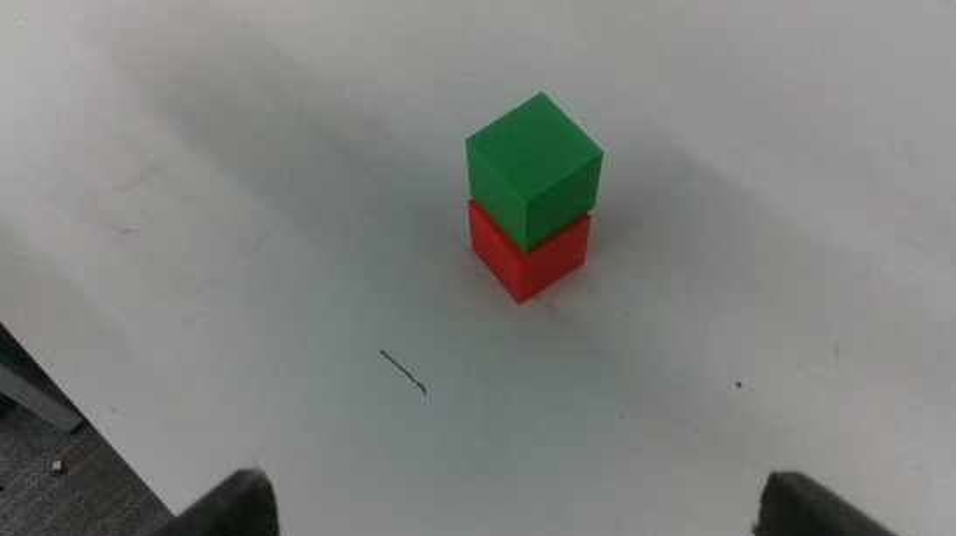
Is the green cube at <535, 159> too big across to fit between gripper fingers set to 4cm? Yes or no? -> yes
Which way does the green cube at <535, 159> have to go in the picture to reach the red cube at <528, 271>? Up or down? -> down
